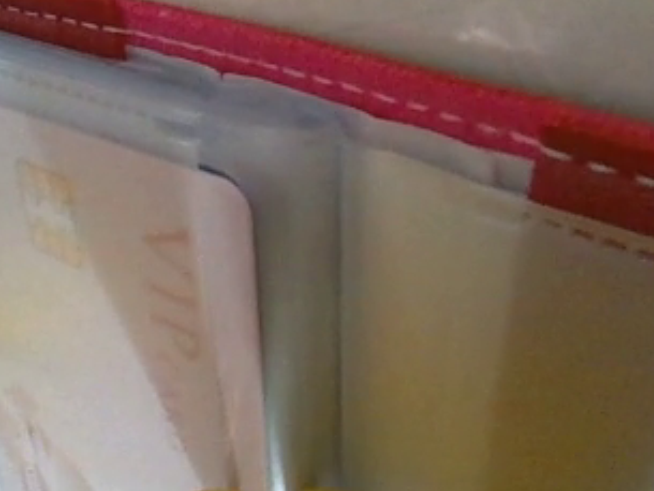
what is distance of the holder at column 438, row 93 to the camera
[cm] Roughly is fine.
The camera is 6cm from the holder at column 438, row 93.
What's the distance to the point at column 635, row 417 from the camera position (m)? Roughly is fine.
It's roughly 0.07m from the lens.
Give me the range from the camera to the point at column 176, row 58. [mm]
Roughly 77mm from the viewpoint.
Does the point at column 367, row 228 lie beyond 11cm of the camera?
no
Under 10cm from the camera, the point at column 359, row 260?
yes
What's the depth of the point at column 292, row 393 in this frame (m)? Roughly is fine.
Somewhere near 0.08m.
